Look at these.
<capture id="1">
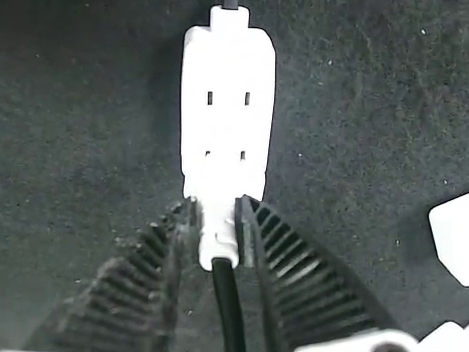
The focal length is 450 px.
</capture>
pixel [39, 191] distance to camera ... 0.174 metres
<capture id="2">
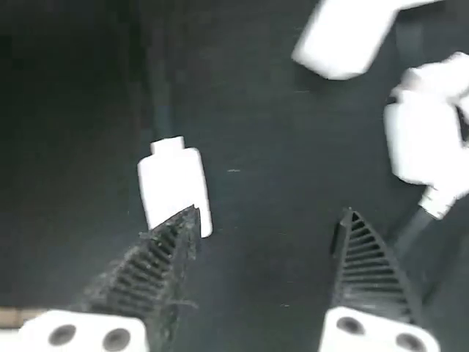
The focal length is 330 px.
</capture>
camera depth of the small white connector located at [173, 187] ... 0.192 metres
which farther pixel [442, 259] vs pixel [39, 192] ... Pixel [442, 259]
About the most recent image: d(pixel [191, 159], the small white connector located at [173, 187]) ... 0.019 metres
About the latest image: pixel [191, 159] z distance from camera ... 0.194 metres
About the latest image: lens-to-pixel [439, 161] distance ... 0.214 metres
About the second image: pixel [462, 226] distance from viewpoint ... 0.244 metres
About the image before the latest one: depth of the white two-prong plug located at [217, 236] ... 0.131 metres
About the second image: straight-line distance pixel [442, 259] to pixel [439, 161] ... 0.080 metres
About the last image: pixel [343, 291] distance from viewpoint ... 0.087 metres
